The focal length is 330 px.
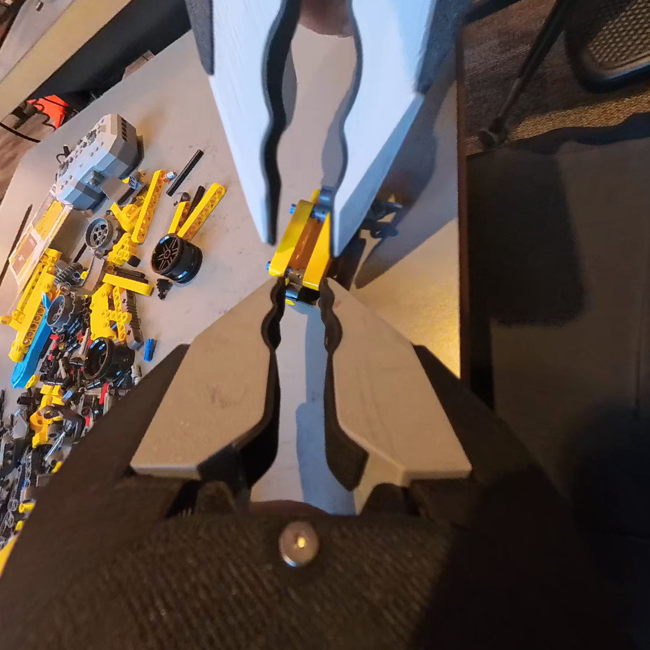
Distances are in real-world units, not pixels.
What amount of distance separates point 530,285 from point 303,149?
16.7cm

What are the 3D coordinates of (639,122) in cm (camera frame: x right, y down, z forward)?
(20.0, -13.1, 22.2)

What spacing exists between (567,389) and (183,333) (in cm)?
22.9

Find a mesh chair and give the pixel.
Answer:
[634, 3]

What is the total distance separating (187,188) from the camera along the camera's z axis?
0.872 ft

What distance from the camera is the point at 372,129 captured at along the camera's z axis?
4.40 inches

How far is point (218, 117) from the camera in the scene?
0.896ft

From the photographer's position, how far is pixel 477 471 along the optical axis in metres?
0.067

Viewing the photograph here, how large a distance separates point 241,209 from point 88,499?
0.201 meters

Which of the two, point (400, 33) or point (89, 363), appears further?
point (89, 363)

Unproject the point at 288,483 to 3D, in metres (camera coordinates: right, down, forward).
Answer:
(-0.018, 0.072, 0.154)

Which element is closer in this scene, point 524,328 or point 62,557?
point 62,557

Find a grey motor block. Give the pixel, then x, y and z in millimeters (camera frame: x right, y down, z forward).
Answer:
[96,174], at (-230, -153, 311)

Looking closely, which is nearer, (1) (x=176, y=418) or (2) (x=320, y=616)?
(2) (x=320, y=616)

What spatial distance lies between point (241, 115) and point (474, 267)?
181 millimetres

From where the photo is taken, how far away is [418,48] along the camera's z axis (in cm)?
9.8

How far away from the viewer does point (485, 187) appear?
9.80 inches

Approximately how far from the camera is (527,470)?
68 millimetres

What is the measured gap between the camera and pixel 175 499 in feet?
0.192

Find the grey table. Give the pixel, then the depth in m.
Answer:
[421, 302], 0.148 m

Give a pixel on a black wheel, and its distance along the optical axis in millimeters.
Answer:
(175, 259), 211 millimeters
